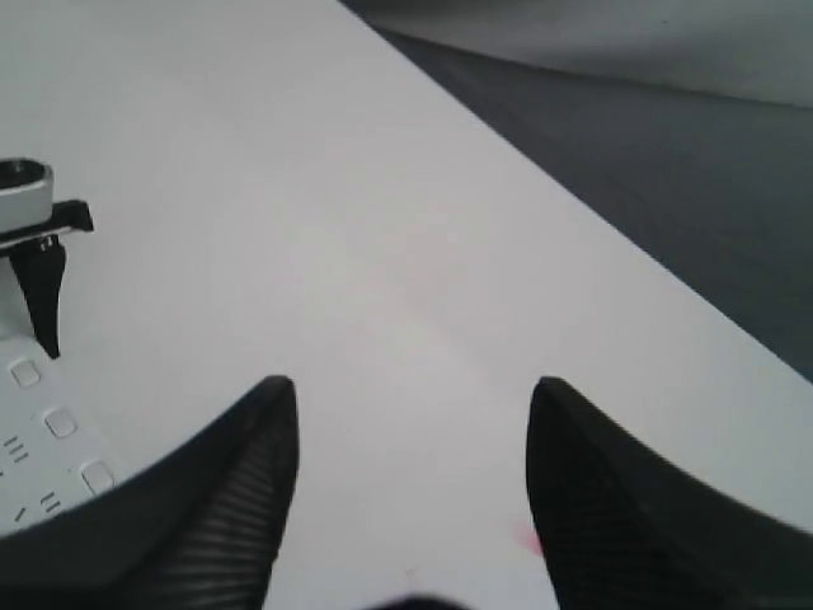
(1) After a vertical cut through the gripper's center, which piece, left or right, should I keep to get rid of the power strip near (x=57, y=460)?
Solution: right
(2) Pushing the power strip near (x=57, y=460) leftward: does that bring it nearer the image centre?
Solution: no
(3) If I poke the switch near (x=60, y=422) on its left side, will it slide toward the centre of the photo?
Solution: yes
